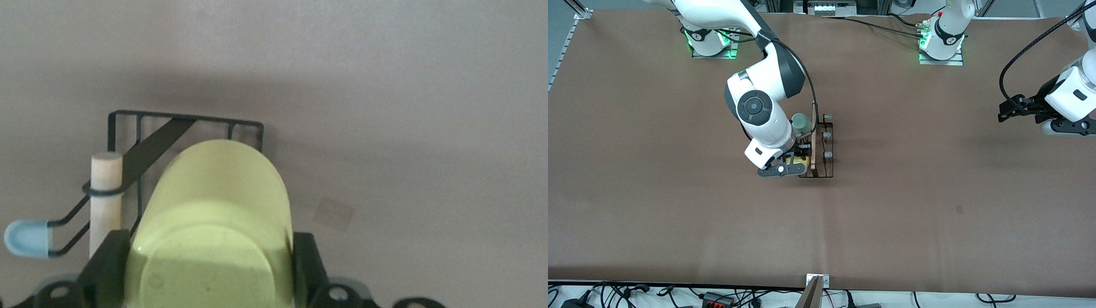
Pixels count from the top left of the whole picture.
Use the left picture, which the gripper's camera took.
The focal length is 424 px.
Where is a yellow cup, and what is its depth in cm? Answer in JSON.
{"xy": [209, 261], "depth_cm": 13.7}
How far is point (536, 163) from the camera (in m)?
0.336
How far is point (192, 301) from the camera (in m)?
0.137
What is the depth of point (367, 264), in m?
0.361
